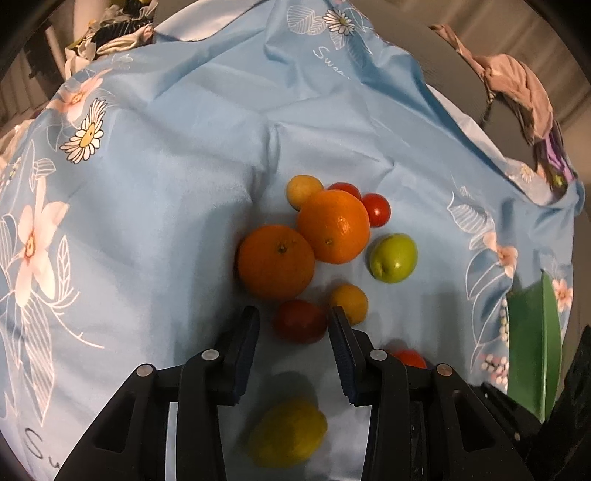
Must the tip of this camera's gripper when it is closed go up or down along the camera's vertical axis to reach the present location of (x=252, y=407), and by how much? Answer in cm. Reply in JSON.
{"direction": "down", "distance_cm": 5.2}

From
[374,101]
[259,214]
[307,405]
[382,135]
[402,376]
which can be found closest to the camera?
[402,376]

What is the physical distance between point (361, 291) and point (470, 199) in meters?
0.277

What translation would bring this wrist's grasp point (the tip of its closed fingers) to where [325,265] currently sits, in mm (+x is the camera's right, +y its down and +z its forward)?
(22, -27, 23)

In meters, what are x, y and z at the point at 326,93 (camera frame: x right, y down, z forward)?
(0.038, -0.191, 0.221)

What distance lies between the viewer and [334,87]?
0.747 feet

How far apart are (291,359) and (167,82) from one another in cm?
27.7

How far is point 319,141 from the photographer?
0.160 metres

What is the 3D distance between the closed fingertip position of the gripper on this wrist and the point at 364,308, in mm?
43

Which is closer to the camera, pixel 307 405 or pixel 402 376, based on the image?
pixel 402 376

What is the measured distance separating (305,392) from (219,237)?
0.332 feet

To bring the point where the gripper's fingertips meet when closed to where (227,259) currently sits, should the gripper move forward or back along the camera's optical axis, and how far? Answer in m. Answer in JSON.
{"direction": "back", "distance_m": 0.026}

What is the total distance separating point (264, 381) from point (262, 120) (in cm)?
16.8

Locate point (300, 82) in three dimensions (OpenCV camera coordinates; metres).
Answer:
(0.008, -0.205, 0.217)

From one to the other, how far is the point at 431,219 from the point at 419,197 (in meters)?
0.028

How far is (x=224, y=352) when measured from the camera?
80 mm

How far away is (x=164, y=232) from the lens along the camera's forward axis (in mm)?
118

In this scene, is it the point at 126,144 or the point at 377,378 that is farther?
the point at 126,144

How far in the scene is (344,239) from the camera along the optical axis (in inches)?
4.96

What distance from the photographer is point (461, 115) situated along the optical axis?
1.036 feet

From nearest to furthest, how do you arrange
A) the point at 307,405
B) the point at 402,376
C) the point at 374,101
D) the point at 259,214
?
the point at 402,376, the point at 307,405, the point at 259,214, the point at 374,101

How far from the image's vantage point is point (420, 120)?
0.331 metres

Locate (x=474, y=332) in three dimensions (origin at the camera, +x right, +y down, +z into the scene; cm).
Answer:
(19.3, 8.4, 17.6)

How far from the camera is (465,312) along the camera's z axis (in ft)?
0.598

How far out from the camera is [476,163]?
1.148 feet

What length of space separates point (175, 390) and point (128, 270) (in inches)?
3.21
